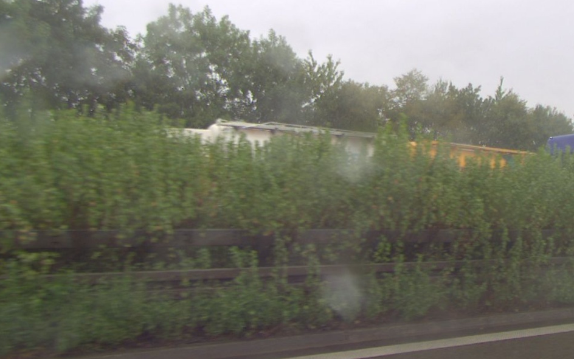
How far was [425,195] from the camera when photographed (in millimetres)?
7585

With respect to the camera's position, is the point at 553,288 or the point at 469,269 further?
the point at 553,288

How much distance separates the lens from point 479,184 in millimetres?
8770

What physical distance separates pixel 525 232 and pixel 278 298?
4252 mm

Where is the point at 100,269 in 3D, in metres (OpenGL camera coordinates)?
(-1.88, -0.87, -6.14)

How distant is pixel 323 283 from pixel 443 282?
2.40 meters

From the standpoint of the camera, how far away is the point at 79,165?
6.34m

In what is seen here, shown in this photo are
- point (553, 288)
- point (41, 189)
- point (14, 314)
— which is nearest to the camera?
point (14, 314)

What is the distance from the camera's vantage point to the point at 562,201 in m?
9.16

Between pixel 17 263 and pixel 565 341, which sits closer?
pixel 17 263

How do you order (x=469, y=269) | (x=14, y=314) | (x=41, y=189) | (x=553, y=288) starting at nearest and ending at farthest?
(x=14, y=314), (x=41, y=189), (x=469, y=269), (x=553, y=288)

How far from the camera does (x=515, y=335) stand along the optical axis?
8.30 metres

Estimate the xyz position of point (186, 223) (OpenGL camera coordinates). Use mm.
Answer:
(-1140, -480, -6905)

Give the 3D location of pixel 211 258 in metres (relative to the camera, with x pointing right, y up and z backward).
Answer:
(-0.90, -0.90, -7.17)

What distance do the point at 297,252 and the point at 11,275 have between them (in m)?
3.06

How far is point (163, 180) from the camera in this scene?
6451 mm

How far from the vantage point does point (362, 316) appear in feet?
23.7

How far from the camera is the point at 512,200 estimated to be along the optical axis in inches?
351

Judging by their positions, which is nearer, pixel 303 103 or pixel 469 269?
pixel 469 269

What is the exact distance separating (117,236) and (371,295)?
3.08 meters

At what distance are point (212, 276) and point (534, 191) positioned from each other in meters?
4.95

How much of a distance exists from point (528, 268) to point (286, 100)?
22750 millimetres

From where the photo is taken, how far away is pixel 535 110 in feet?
142
